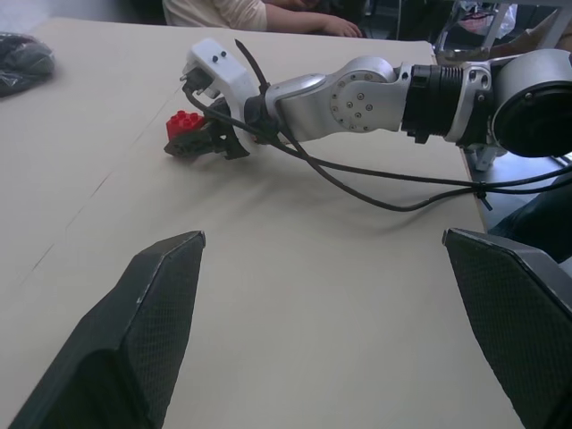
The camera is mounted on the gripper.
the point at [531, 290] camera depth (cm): 6.8
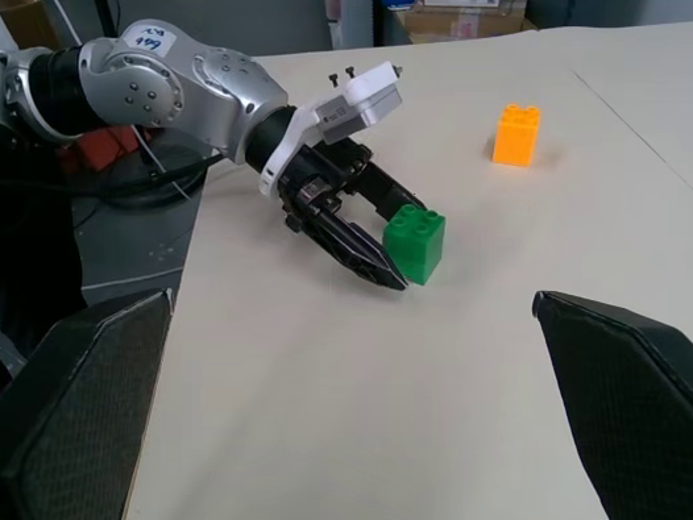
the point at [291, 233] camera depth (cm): 39.6
